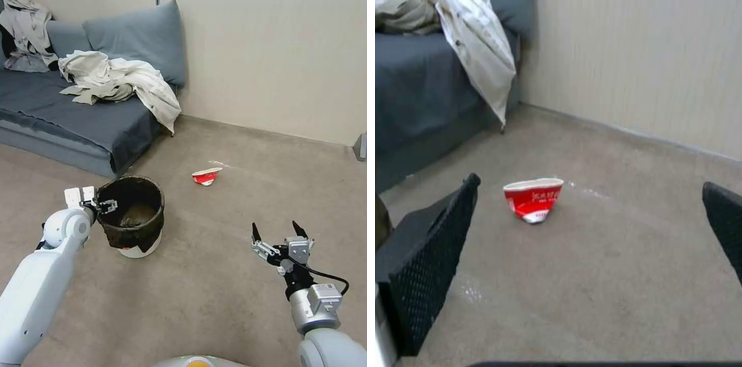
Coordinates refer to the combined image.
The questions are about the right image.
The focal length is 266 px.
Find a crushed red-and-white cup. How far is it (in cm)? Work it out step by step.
Location: (533, 200)
Edge pixels: (510, 205), (557, 197)
Span in pixels = sqrt((557 - 510)^2 + (205 - 197)^2) = 48 px
Real span ≈ 13.2 cm
Distance from the camera = focal length * real span / span in pixels = 266 * 13.2 / 48 = 73.1 cm
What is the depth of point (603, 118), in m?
1.20
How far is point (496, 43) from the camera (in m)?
0.95
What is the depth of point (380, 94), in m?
0.67
